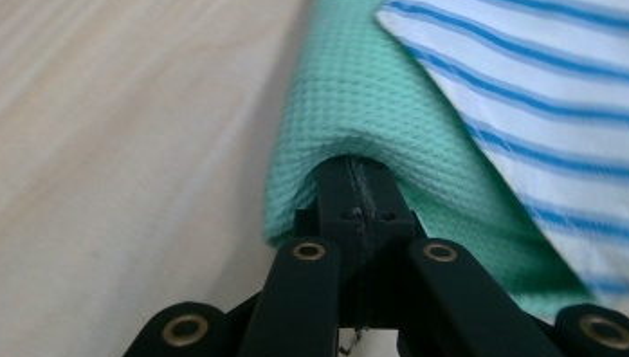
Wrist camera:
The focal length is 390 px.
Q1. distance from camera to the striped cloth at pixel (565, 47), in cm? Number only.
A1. 12.0

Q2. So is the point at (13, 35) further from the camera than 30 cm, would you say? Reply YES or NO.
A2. NO

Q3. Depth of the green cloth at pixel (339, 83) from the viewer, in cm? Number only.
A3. 9.3

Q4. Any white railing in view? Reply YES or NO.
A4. NO

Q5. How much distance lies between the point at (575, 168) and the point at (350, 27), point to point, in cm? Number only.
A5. 6.9

